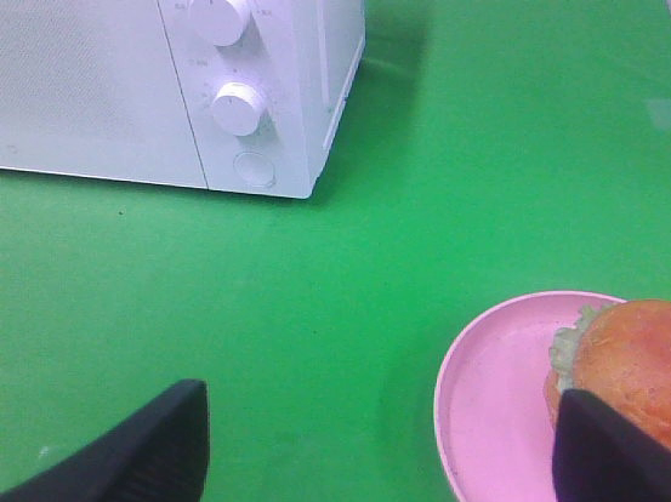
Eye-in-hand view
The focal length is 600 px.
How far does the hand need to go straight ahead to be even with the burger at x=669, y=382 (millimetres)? 175 mm
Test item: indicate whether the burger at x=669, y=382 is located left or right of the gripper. Right
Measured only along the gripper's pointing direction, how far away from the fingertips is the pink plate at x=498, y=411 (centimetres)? 24.0 cm
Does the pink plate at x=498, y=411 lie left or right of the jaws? Right
